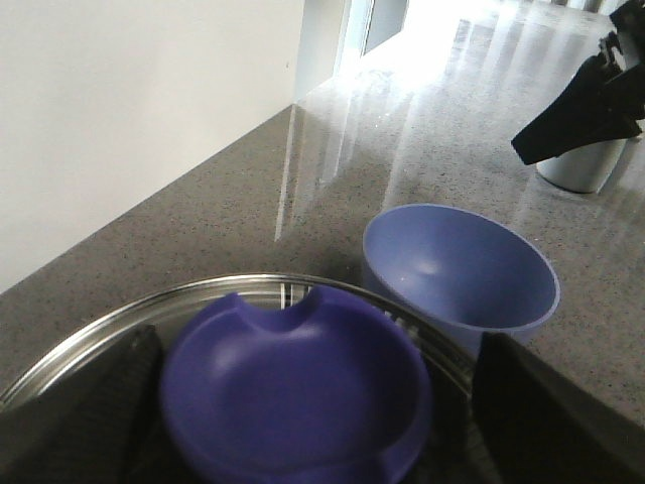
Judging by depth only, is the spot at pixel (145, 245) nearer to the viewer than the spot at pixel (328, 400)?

No.

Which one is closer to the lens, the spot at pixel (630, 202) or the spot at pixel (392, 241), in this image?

spot at pixel (392, 241)

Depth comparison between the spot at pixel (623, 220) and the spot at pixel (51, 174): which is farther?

spot at pixel (623, 220)

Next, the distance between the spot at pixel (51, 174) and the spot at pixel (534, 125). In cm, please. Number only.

34.3

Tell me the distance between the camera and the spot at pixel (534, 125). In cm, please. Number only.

32.6

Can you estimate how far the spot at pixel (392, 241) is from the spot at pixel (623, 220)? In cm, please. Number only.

35.9

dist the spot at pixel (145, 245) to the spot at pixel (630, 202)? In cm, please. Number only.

60.2

